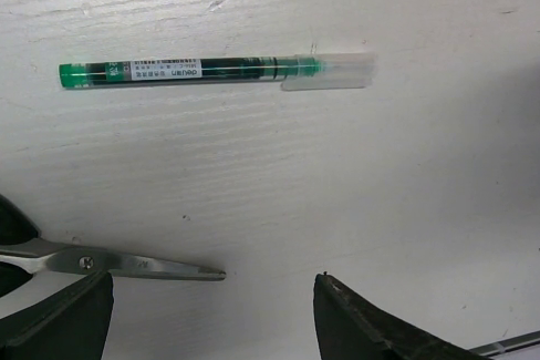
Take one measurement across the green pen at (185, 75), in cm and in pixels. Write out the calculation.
Real size ≈ 14.3 cm
Opposite edges: (61, 79), (374, 70)
Apparent size = √((374 − 61)² + (79 − 70)²) = 313 px
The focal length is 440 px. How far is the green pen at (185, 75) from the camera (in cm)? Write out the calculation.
Depth = focal length × real size / apparent size = 440 × 14.3 / 313 = 20.1 cm
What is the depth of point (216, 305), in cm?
24.1
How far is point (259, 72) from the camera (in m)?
0.193
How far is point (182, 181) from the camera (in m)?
0.211
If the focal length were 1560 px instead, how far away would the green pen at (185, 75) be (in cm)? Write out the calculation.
Depth = focal length × real size / apparent size = 1560 × 14.3 / 313 = 71.3 cm
